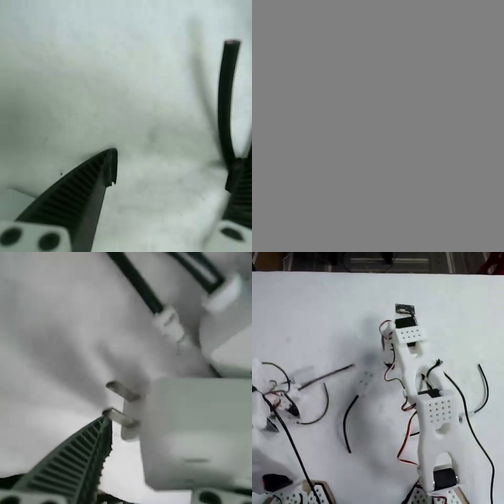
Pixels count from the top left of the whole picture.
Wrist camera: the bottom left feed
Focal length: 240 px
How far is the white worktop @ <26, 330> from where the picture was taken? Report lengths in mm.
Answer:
88
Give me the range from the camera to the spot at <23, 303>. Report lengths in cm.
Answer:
8.0
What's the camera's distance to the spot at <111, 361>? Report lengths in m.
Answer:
0.095
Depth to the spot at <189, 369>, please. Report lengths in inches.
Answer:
3.7
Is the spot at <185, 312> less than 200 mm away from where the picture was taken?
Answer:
Yes.
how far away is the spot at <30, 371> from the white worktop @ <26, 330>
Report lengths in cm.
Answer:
2.4
